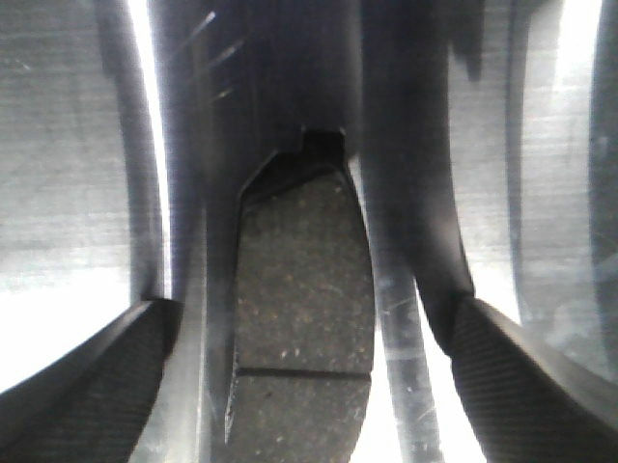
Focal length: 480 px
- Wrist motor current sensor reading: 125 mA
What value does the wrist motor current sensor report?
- 125 mA
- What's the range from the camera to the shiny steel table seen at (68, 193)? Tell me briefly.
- I'd estimate 12.6 centimetres.
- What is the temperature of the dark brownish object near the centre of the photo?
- Cannot be determined from the photo.
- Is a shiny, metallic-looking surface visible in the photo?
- Yes, a shiny, metallic-looking surface is visible.
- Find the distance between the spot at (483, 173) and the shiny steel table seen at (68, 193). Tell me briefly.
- Estimated: 10.9 centimetres.
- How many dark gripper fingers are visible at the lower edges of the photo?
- There are two dark gripper fingers visible.
